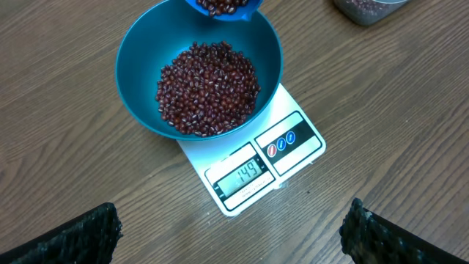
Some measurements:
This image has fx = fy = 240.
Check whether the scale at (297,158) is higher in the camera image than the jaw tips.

yes

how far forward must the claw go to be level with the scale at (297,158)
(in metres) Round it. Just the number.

0.18

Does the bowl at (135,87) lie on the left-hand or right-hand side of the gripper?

left

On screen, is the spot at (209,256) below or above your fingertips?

below

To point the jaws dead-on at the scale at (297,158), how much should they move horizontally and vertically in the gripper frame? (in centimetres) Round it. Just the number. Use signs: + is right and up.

+8, -9

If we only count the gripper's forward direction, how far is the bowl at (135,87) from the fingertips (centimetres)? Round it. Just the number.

19

